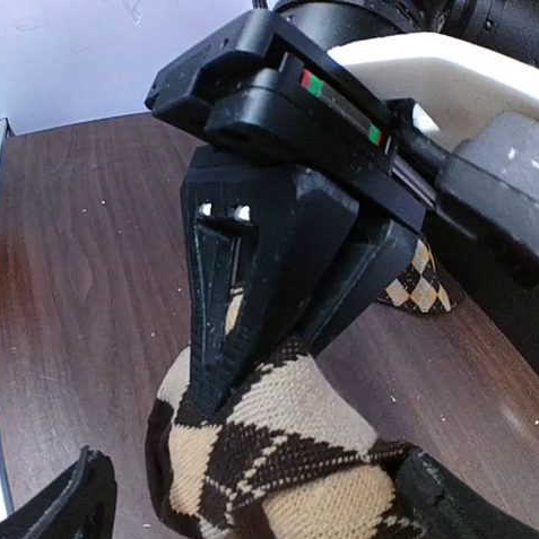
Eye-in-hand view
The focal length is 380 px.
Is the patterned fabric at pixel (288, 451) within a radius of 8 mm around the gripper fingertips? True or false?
False.

